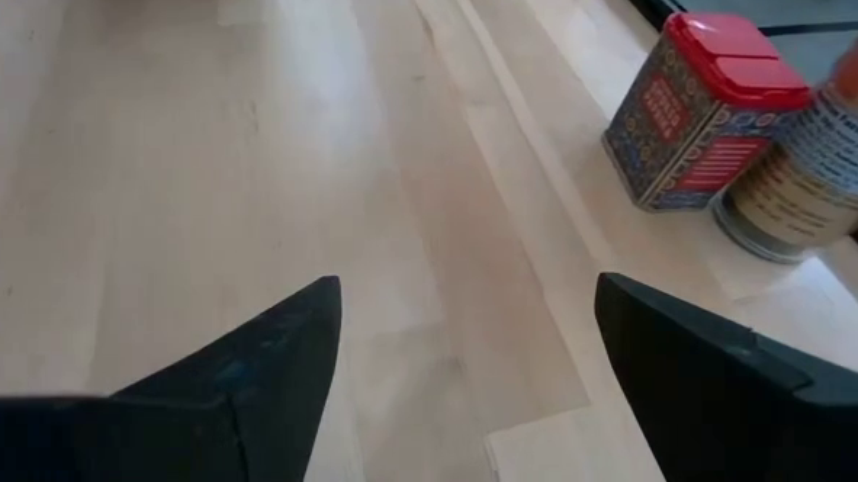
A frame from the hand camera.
How far is it, along the gripper's heading, from the fingertips to the jar at (810, 163)?
(1) 0.21m
(2) 0.11m
(3) 0.42m
2
Does the end effector need a leftward or rightward shift to align with the jar at (810, 163)?
(1) right
(2) left
1
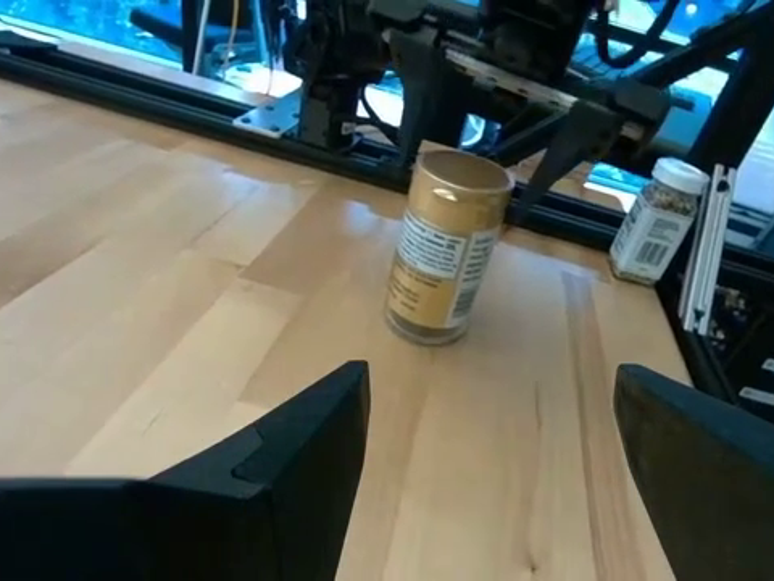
How far is it, along the gripper's heading, from the fingertips to the white-lid jar at (657, 218)?
(1) 1.62m
(2) 0.35m
(3) 0.75m
2
Does the end effector need a leftward or rightward shift to align with the white-lid jar at (657, 218)?
(1) right
(2) left
1
